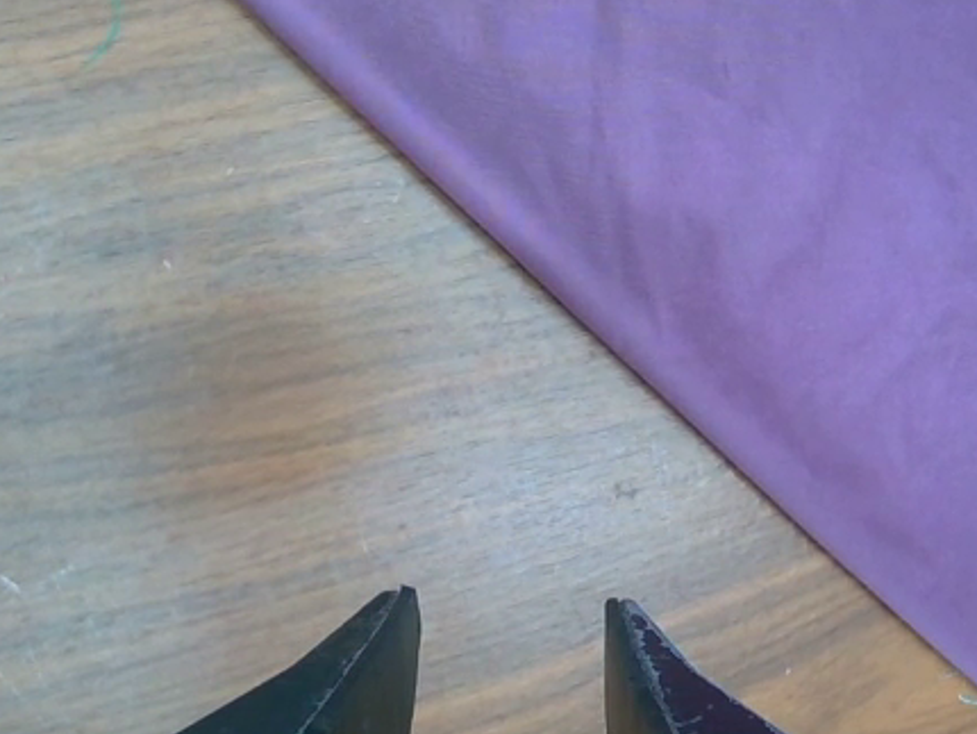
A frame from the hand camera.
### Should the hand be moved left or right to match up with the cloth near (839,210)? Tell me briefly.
Right, I think.

